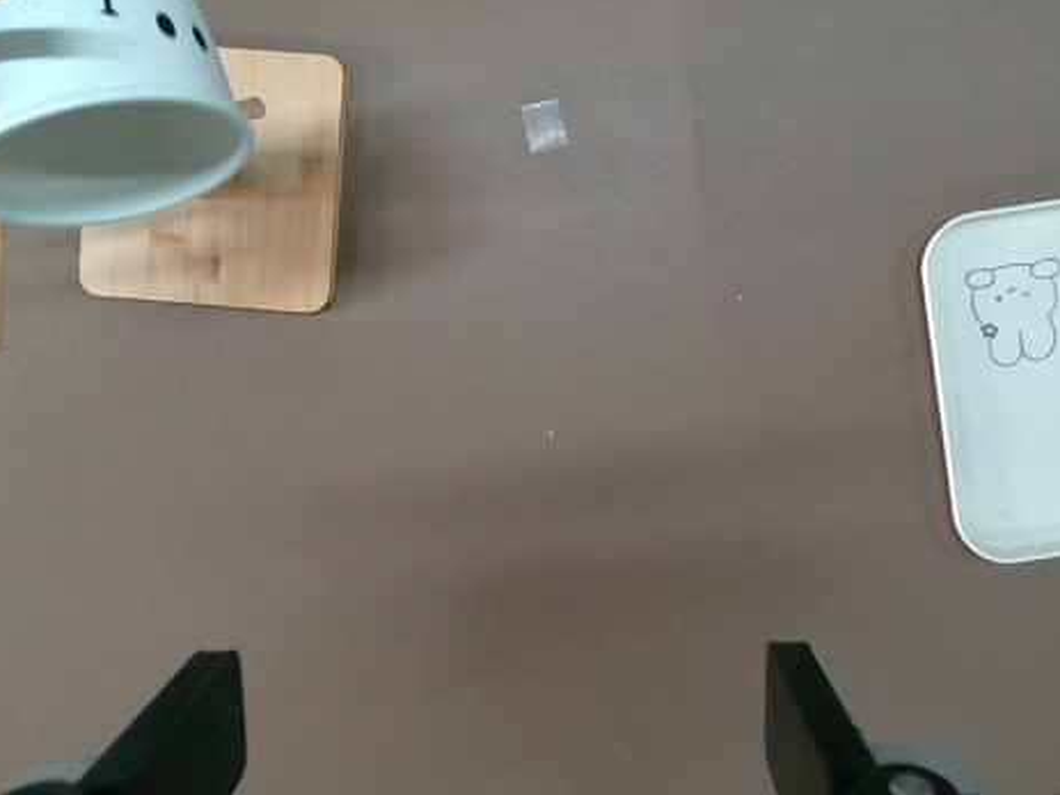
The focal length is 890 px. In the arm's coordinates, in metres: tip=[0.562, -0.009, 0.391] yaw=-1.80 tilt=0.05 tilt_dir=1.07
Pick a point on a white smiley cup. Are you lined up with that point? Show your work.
White smiley cup: pixel (83, 101)
Where the gripper would land: (579, 382)
Offset right in the picture ≈ -0.134 m
Offset up in the picture ≈ 0.124 m
Picture right, in the arm's axes = (cos(yaw), sin(yaw)) = (cos(-1.80), sin(-1.80)) = (-0.227, -0.974)
Picture up, in the arm's axes = (-sin(yaw), cos(yaw)) = (0.974, -0.227)
Move = offset right · picture right + offset up · picture up = -0.134 · (-0.227, -0.974) + 0.124 · (0.974, -0.227) = (0.151, 0.102) m
Goal = tip + move = (0.562, -0.009) + (0.151, 0.102) = (0.713, 0.093) m
Length of the move = √(0.151² + 0.102²) = 0.182 m
Lined up (within 0.02 m)? 0.182 ≥ 0.02, so no
